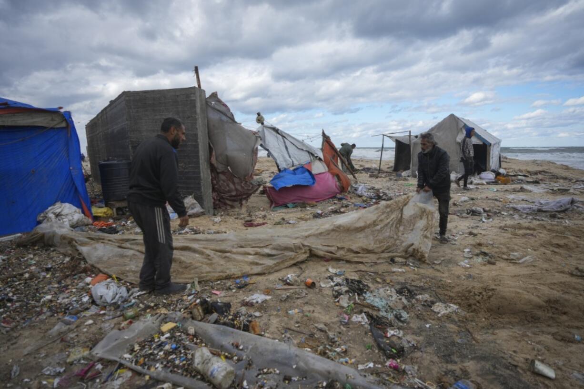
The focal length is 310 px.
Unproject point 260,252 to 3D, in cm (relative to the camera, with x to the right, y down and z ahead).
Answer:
(-41, 75, 396)

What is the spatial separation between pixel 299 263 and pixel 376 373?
6.34 feet

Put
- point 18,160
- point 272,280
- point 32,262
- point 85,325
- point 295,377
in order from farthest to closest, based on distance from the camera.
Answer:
point 18,160 > point 32,262 > point 272,280 > point 85,325 > point 295,377

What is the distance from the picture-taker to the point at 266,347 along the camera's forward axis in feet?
7.43

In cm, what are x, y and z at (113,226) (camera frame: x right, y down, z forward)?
(-352, 63, 602)

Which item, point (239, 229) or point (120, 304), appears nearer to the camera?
point (120, 304)

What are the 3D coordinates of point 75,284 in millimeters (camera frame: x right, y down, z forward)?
(-2556, 1057, 3605)

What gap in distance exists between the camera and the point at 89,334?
104 inches

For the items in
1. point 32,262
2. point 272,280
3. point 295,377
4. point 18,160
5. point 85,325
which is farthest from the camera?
point 18,160

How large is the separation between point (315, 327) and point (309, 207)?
17.8 feet

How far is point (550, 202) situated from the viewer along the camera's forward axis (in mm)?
7105

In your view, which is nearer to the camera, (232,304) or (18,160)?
(232,304)

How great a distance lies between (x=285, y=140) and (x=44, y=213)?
6209 millimetres

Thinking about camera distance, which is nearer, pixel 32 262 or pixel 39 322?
pixel 39 322

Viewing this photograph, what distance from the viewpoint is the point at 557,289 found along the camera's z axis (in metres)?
3.18

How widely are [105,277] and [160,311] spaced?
1126 mm

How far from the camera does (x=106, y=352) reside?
2307 mm

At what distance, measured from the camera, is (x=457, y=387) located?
6.64ft

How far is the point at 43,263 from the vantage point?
13.8 ft

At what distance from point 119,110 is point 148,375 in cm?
760

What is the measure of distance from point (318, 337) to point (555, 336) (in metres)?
1.95

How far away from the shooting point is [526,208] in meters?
7.07

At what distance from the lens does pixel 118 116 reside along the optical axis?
8094 millimetres
